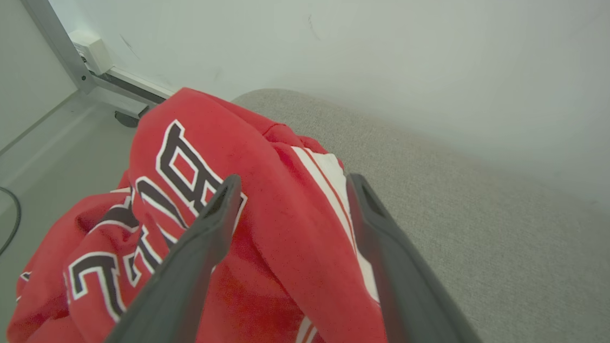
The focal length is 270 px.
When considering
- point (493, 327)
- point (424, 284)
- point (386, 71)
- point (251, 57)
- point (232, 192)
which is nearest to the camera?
point (424, 284)

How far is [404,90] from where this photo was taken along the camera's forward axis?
432 mm

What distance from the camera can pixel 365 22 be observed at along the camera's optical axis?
382mm

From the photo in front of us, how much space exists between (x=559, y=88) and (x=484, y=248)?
28.5 centimetres

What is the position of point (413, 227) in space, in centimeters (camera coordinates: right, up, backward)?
(9.7, -5.0, -23.5)

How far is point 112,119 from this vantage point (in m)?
0.63

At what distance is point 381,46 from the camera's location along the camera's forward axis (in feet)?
1.30

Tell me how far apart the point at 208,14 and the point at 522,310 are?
569mm

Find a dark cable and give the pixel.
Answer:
(18, 218)

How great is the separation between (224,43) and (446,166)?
42.5 centimetres

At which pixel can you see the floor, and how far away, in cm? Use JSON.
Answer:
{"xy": [52, 152], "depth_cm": 57.7}

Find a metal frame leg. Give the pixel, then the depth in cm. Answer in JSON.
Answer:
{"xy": [52, 28], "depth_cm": 53.0}

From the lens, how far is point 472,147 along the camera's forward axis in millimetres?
460

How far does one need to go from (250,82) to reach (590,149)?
0.57 metres

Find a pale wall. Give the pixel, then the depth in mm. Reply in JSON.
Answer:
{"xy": [378, 33], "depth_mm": 386}

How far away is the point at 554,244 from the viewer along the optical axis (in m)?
0.25

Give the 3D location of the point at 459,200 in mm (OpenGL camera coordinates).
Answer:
(152, -29, -262)

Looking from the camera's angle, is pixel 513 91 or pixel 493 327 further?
pixel 513 91

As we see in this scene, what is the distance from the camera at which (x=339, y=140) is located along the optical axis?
0.950 feet

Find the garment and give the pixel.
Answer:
[274, 223]

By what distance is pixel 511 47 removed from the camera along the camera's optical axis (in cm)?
34.4
